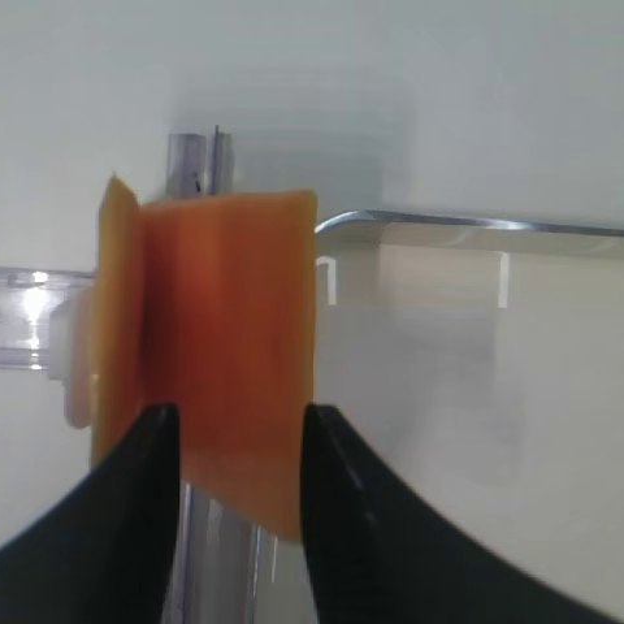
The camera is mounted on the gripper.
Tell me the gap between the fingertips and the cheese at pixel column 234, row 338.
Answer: 0.043 metres
